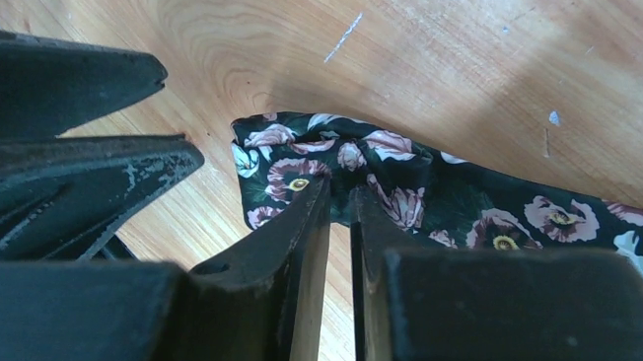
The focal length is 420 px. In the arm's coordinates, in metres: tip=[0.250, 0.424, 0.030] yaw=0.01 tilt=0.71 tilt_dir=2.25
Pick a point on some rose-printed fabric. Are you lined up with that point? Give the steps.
Rose-printed fabric: pixel (463, 205)
Where the gripper would land, going straight down: (338, 187)
Offset right in the picture ~ 0.043 m
Offset up in the picture ~ 0.004 m
Picture right, in the arm's axes = (cos(yaw), sin(yaw)) = (cos(0.01), sin(0.01)) = (1.000, 0.010)
Picture up, in the arm's axes = (-sin(yaw), cos(yaw)) = (-0.010, 1.000)
Move = offset right * picture right + offset up * picture up = 0.043 * (1.000, 0.010) + 0.004 * (-0.010, 1.000) = (0.043, 0.004) m
Target = tip + move = (0.250, 0.424) + (0.043, 0.004) = (0.293, 0.428) m
Length of the move = sqrt(0.043**2 + 0.004**2) = 0.043 m
Lined up (within 0.02 m)? 0.043 >= 0.02, so no
